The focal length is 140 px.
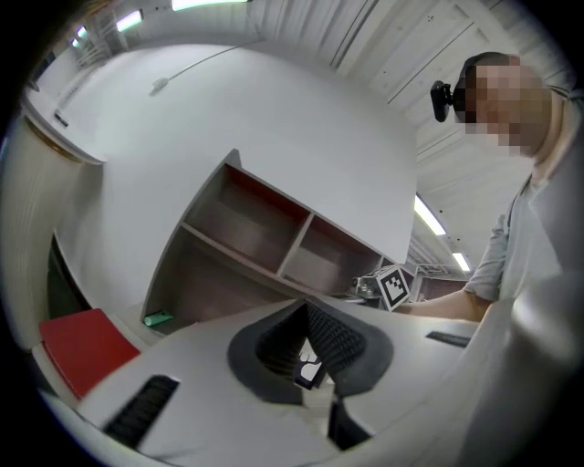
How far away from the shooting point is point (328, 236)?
51.0 cm

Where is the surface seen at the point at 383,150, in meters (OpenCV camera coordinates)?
(0.568, -0.537, 0.756)

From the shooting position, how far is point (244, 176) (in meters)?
0.382

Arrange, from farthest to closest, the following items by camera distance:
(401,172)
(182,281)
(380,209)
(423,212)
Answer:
(423,212) → (401,172) → (380,209) → (182,281)

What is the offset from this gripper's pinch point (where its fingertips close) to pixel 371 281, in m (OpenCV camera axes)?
(0.125, 0.039, 0.114)

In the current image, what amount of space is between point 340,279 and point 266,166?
1.792ft

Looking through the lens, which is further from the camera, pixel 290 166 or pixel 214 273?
pixel 290 166

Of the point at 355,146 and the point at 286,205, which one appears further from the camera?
the point at 355,146

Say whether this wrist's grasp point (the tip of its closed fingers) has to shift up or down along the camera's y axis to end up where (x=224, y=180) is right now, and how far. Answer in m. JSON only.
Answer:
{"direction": "up", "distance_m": 0.217}

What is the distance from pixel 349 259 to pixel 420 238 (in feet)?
10.538

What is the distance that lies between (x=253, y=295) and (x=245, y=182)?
0.374 metres

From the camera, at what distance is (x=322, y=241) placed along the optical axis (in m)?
0.525

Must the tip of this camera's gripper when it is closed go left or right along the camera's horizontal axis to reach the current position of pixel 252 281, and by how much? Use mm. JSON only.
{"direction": "left", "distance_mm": 164}

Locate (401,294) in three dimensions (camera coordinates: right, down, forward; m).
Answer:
(0.184, 0.114, 0.199)

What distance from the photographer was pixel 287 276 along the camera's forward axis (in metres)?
0.471

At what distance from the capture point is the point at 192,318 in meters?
0.355

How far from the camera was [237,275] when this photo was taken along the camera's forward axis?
1.397 feet

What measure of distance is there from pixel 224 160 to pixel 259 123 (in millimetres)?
363

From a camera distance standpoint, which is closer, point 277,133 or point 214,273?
point 214,273

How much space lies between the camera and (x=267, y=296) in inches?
17.48

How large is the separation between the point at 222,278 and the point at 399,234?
34.28 inches

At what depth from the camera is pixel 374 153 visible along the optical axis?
719mm

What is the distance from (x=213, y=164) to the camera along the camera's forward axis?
18.12 inches

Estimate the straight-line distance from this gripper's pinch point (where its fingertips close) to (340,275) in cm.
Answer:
46.7

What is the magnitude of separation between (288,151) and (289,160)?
0.044m

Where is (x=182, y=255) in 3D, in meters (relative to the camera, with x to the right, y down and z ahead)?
(-0.377, 0.083, 0.366)

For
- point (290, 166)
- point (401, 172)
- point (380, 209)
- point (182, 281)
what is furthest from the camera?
point (401, 172)
